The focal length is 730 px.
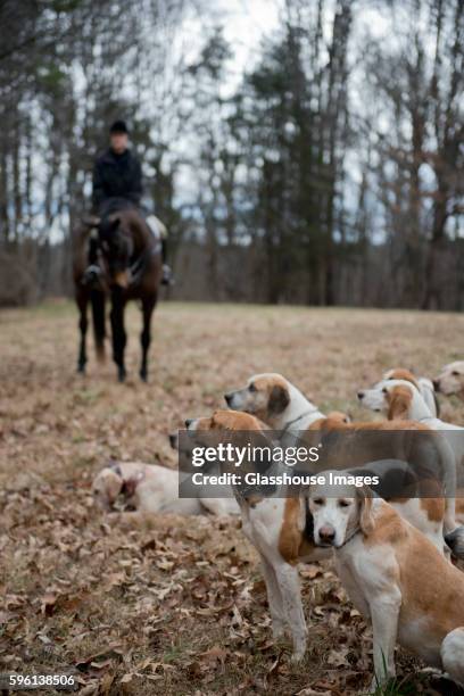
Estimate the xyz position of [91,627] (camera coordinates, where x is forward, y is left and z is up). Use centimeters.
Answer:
(474, 91, -181)

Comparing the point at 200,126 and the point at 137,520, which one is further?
the point at 200,126

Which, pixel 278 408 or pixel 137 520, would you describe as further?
pixel 137 520

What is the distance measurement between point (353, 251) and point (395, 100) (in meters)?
12.0

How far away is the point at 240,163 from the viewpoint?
37094 millimetres

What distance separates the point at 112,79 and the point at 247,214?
10.9 metres

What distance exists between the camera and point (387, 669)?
341 centimetres

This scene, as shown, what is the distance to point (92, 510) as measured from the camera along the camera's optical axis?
6.75 m

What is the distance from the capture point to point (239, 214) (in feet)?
126

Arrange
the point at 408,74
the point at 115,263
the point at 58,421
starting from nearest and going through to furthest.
the point at 58,421 → the point at 115,263 → the point at 408,74

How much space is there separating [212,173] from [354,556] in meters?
35.8

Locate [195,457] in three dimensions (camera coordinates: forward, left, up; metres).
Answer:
(5.12, 0.26, -0.77)

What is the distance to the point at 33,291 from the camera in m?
29.1

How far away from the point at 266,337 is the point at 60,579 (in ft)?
38.3

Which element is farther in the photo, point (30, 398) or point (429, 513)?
point (30, 398)

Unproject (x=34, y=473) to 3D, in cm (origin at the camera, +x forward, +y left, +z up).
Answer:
(777, 209, -133)

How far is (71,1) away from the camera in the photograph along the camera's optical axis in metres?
9.24

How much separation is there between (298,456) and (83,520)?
2630 millimetres

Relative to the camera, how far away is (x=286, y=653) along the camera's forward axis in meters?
4.11

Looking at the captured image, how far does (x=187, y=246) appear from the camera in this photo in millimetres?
43375

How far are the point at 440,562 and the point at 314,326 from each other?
15.2m

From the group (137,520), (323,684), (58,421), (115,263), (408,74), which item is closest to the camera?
(323,684)

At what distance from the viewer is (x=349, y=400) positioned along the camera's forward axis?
9.55 metres
